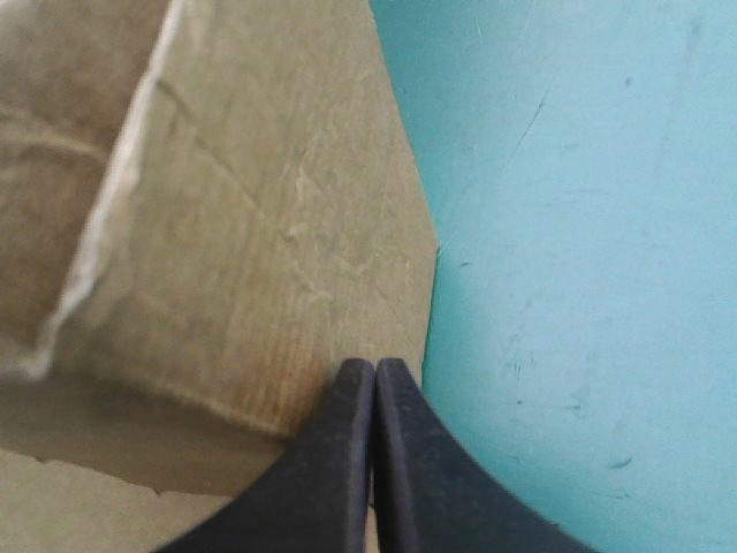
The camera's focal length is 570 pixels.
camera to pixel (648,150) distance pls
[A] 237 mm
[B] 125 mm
[A] 237 mm
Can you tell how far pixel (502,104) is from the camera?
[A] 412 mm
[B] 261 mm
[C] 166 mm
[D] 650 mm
[B] 261 mm
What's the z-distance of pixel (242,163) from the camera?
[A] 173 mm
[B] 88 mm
[B] 88 mm
